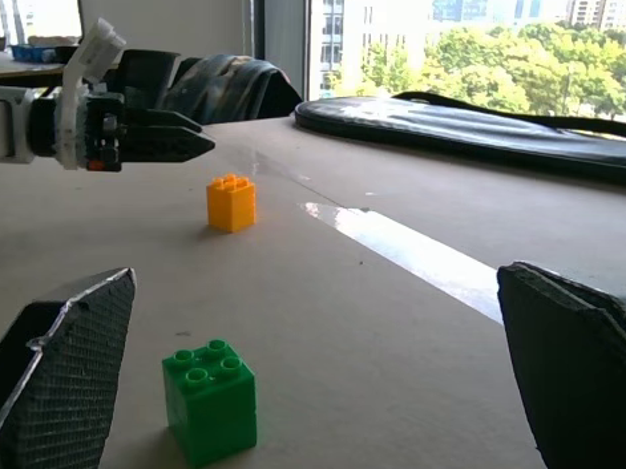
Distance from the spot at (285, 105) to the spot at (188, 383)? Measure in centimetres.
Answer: I get 86.9 cm.
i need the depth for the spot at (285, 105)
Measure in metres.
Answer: Around 1.020 m.
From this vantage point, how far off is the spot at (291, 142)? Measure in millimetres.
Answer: Roughly 741 mm from the viewpoint.
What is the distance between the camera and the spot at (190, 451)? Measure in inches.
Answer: The depth is 8.4 in.
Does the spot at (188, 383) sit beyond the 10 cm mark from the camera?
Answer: Yes.
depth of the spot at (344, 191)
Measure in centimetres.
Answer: 54.2 cm or so.
